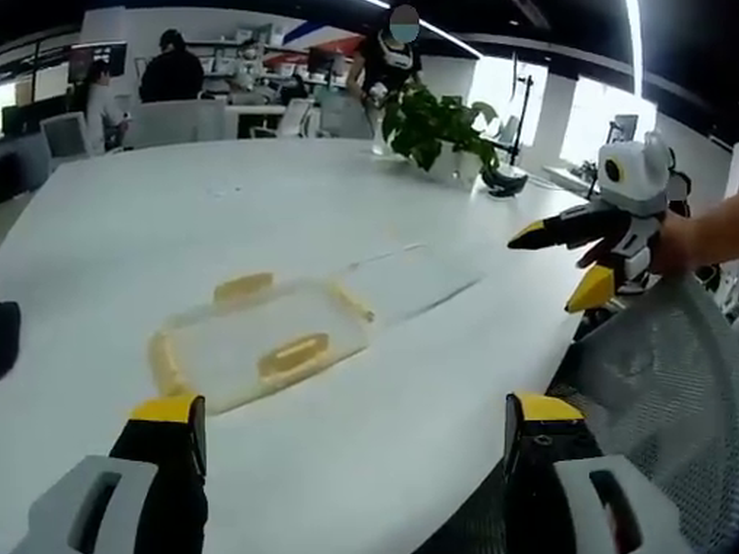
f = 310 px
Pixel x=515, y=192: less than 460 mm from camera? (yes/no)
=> No.
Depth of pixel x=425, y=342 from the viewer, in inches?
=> Maybe 11.2 in.
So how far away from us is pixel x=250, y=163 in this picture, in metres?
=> The depth is 0.728 m.
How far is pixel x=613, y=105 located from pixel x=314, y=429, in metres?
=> They're about 5.144 m apart.
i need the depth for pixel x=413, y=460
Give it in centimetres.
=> It's about 18.2 cm away.
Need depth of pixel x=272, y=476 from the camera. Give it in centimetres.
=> Around 15.8 cm.
